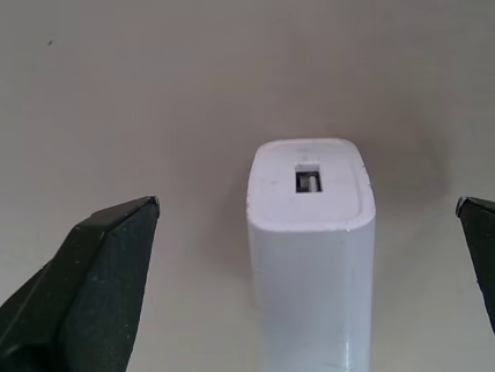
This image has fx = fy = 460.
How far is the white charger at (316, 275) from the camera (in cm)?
9.6
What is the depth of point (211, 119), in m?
0.11
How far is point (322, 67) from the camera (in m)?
0.10
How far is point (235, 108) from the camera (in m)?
0.11
